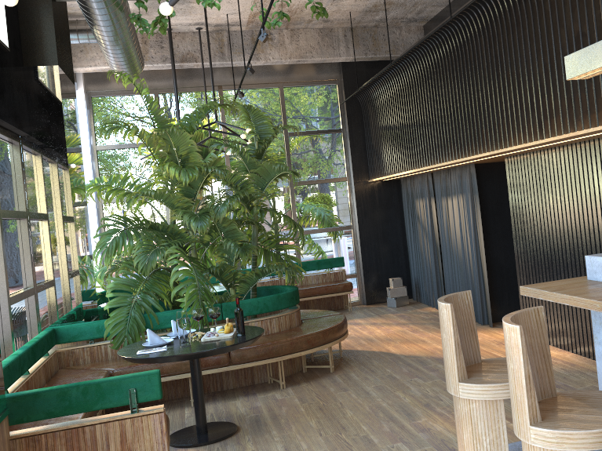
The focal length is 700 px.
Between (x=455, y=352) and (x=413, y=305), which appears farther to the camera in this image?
(x=413, y=305)

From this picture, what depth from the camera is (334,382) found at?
676cm

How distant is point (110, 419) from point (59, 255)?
3.18 m

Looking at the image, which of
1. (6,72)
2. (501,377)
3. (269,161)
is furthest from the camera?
(269,161)

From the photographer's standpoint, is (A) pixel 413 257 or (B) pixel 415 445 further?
(A) pixel 413 257

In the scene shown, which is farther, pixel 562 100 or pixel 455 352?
pixel 562 100

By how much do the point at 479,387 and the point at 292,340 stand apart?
350 centimetres

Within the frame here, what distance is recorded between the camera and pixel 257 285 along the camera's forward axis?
11.3 metres

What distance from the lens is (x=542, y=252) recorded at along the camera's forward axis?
6.94 metres

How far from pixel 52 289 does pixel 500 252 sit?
5.09 meters

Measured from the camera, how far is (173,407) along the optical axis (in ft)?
21.9

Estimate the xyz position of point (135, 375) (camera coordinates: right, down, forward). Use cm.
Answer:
(-92, 84, 416)

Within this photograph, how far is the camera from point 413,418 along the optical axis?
5315 mm

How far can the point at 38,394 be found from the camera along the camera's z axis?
408cm

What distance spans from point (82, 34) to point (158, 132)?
2.64 m

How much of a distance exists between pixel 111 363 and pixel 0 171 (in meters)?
1.93

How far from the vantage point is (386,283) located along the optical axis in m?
11.6

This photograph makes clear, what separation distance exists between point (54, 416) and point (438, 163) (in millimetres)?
5480

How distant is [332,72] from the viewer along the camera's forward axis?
37.9ft

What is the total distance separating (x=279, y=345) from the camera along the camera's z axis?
264 inches

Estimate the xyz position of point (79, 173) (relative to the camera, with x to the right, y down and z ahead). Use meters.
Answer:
(-2.27, -0.55, 7.64)

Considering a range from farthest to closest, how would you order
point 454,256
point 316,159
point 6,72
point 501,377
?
point 316,159
point 454,256
point 6,72
point 501,377

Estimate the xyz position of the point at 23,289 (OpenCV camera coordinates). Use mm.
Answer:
(-2431, 564, 6669)
